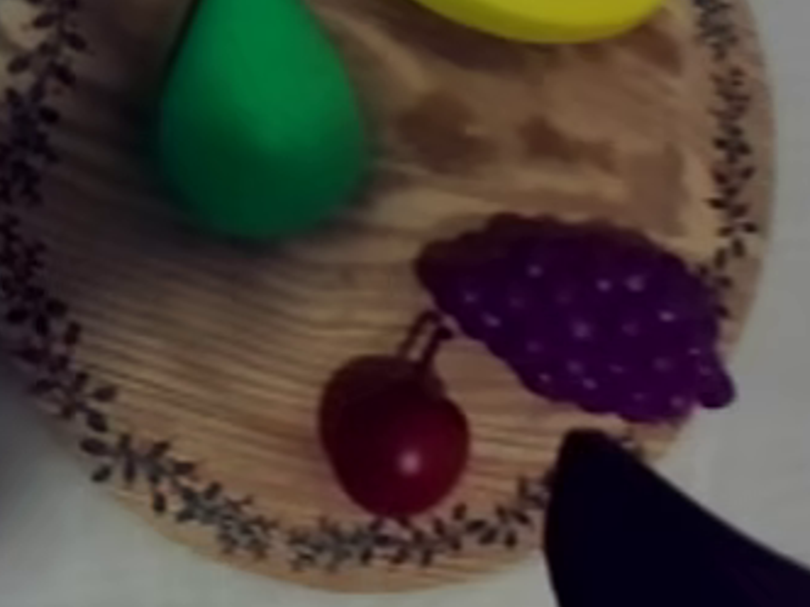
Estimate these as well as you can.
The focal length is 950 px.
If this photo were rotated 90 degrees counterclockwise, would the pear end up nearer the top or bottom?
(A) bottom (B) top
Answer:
A
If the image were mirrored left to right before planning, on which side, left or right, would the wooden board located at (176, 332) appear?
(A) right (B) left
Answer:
A
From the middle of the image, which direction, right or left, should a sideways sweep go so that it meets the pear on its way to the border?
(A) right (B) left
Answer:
B
